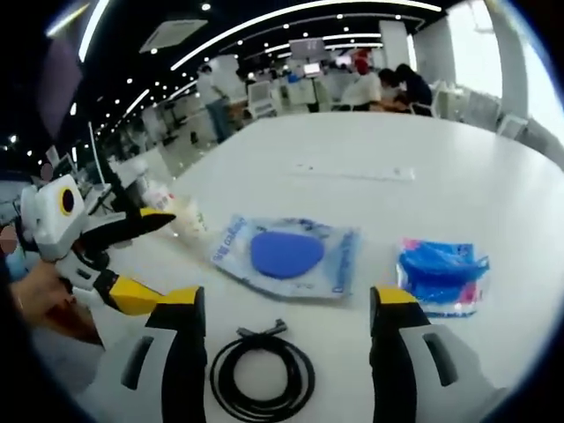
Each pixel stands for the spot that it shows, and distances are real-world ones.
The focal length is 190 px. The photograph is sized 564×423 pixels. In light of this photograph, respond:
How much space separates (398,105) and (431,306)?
2.285 m

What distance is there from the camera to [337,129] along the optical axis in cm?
61.3

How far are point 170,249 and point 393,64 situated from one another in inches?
226.21

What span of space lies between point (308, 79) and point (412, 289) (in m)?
3.585

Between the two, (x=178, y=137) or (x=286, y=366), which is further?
(x=178, y=137)

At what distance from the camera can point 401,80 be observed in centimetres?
143.9

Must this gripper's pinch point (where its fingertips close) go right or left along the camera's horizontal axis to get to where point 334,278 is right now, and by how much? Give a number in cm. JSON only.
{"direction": "right", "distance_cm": 4.6}

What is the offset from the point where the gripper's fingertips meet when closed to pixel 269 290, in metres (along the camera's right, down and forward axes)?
(-0.031, 0.045, 0.083)

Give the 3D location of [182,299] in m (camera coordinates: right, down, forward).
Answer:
(-0.058, 0.052, 0.085)

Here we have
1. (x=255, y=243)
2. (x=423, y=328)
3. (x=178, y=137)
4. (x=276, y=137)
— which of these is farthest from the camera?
(x=178, y=137)

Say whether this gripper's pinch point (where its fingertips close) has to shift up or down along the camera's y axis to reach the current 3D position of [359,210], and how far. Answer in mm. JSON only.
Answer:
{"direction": "up", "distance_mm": 52}

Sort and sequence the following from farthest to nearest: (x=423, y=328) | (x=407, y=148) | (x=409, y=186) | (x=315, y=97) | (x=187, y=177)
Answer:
(x=315, y=97) → (x=187, y=177) → (x=407, y=148) → (x=409, y=186) → (x=423, y=328)

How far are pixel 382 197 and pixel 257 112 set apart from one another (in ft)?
8.699

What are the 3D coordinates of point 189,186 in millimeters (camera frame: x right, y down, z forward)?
(-306, -69, 533)

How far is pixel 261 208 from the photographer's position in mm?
358

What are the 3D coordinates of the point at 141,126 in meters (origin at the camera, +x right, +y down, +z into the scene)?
(-3.909, -2.214, 3.574)

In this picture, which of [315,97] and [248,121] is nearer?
[248,121]

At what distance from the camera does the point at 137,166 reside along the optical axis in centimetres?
25.9

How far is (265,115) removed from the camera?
2.533 metres

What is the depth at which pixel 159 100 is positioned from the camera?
3662mm

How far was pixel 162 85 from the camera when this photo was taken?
3469 mm

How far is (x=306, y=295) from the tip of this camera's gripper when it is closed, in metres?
0.081

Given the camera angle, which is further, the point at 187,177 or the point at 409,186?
the point at 187,177

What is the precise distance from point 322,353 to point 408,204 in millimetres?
265

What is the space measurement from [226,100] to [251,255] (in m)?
3.469

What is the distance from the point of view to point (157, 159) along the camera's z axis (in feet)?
5.298

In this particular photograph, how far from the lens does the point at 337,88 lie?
6.270 ft
